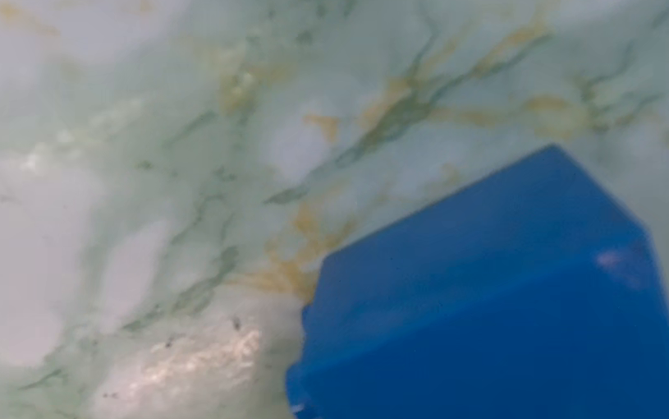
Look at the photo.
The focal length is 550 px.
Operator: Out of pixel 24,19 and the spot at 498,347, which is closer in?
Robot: The spot at 498,347
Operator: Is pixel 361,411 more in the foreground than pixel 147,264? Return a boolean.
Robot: True
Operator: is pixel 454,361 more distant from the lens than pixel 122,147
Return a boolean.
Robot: False
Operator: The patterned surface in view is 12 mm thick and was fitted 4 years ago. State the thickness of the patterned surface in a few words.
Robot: 12 mm
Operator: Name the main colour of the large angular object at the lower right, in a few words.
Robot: Blue
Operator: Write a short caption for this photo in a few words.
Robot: Blue angular object against a marbled surface
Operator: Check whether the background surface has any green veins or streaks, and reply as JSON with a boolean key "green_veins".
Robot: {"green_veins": true}
